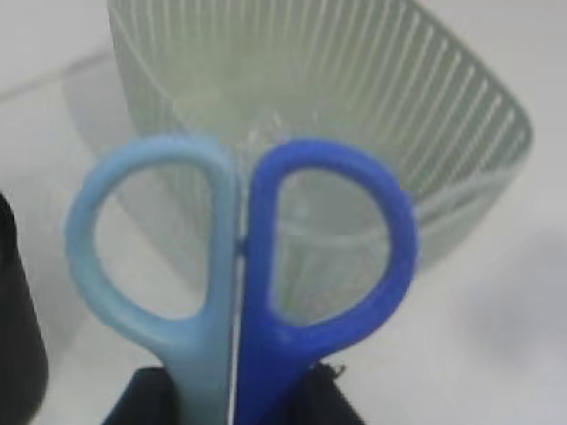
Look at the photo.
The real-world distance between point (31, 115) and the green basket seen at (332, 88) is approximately 19cm.
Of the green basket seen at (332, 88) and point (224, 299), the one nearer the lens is point (224, 299).
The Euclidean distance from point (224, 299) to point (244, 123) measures 35cm.
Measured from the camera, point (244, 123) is 45cm away.
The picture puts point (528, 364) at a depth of 36cm.
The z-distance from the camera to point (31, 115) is 43cm.
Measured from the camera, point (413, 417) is 33cm away.
